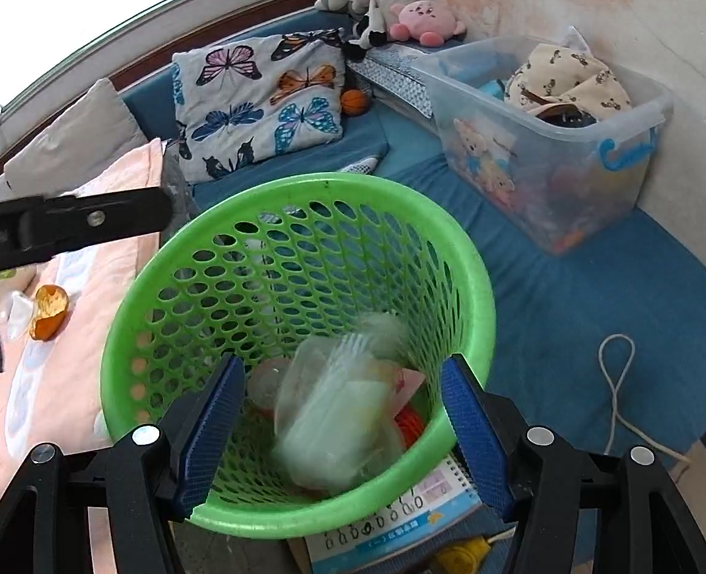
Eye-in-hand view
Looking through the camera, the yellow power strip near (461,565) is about 0.308 m away.
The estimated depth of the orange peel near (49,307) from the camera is 0.296 m.
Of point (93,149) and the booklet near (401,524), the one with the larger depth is point (93,149).
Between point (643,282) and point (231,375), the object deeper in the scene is point (643,282).
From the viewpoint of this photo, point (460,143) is 0.674 m away.
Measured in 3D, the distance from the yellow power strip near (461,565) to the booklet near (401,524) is 0.088 m.
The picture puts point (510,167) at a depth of 0.540 m.
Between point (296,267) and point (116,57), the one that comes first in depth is point (296,267).
